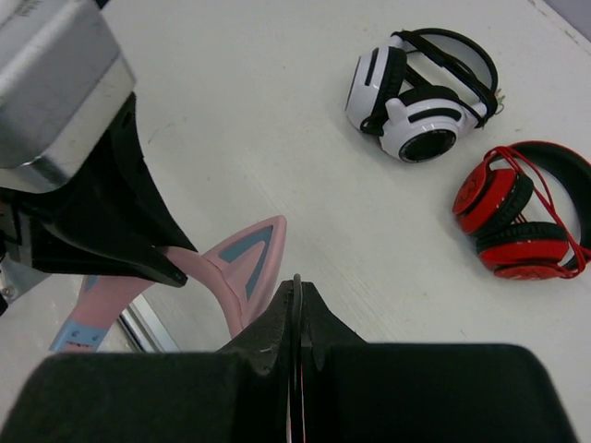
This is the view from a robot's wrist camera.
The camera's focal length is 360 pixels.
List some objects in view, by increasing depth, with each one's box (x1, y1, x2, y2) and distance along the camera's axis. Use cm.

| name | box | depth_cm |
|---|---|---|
| red black headphones | [452, 141, 591, 280] | 37.7 |
| white black headphones | [345, 29, 498, 162] | 38.6 |

